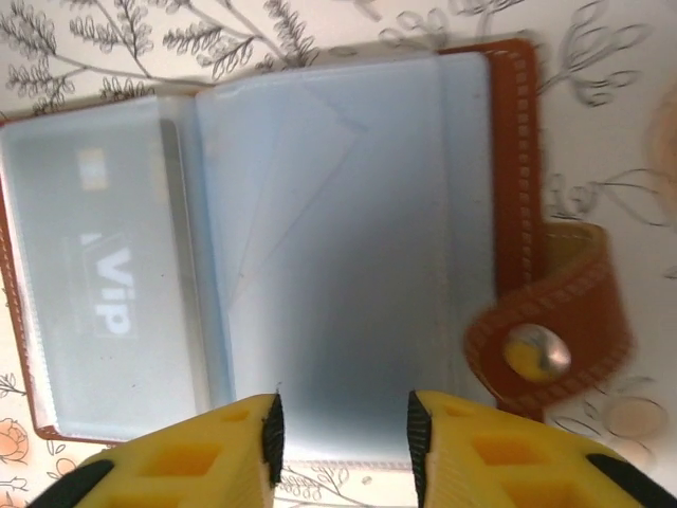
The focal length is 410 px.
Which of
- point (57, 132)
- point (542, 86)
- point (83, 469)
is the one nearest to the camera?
point (83, 469)

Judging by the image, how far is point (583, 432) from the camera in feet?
0.330

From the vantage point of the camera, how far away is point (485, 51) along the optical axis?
93 millimetres

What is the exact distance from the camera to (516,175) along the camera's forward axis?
0.096m

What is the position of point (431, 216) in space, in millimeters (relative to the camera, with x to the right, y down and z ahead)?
(22, -9, 101)

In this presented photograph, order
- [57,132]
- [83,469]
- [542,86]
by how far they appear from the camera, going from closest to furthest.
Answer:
1. [83,469]
2. [542,86]
3. [57,132]

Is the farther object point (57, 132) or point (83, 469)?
point (57, 132)

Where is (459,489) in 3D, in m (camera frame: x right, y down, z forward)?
(0.018, 0.036, 0.063)

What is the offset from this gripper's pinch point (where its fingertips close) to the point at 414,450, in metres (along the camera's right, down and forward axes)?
(0.015, 0.008, -0.001)

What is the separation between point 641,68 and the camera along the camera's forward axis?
3.42 inches

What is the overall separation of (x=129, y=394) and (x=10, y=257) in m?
0.060

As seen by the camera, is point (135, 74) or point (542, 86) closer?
point (542, 86)

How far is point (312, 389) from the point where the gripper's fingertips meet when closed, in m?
0.017

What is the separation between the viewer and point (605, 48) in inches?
3.45

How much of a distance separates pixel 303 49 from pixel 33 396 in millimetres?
147

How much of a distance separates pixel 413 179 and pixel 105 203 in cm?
8.3

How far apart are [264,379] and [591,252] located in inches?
3.38

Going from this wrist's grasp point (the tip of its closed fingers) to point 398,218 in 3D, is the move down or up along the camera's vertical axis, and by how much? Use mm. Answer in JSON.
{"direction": "up", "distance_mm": 44}

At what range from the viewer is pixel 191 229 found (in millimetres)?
107

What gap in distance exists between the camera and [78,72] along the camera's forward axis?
120mm

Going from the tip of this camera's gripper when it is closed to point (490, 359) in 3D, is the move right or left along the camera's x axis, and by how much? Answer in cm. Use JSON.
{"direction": "right", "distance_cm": 3.4}

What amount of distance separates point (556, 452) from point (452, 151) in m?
0.066

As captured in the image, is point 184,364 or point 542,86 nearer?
point 542,86

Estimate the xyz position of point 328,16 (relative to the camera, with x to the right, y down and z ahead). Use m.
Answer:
(-0.003, -0.058, 0.101)

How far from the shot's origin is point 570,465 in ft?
0.195

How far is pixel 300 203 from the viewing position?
0.328ft

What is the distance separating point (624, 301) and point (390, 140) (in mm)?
66
